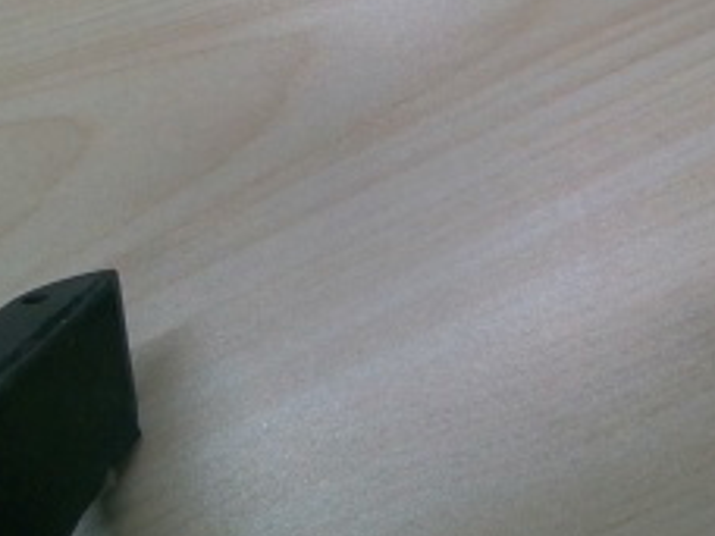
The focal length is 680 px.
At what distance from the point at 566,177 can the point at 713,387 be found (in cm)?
5.2

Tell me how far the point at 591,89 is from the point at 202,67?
3.94 inches

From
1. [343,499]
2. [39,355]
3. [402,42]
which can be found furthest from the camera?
[402,42]

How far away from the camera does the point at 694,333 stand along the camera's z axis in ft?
0.42

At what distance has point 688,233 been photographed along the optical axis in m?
0.14

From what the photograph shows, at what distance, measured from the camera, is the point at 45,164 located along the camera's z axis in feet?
0.60

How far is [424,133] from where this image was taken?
160 millimetres

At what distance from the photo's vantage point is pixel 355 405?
0.14 metres

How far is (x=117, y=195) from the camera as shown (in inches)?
6.91

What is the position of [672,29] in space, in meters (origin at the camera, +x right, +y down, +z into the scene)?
(0.074, -0.056, 0.155)

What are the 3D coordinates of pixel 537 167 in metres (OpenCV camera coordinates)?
(0.040, -0.022, 0.149)

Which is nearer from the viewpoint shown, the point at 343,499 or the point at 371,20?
the point at 343,499

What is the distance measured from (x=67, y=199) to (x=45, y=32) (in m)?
0.06

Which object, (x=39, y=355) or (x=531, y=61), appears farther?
(x=531, y=61)

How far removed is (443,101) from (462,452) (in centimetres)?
8.1

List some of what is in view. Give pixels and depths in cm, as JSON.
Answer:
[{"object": "bare tabletop", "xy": [418, 111], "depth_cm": 16.2}]

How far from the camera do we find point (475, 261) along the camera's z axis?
5.68 inches

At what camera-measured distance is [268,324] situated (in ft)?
0.50
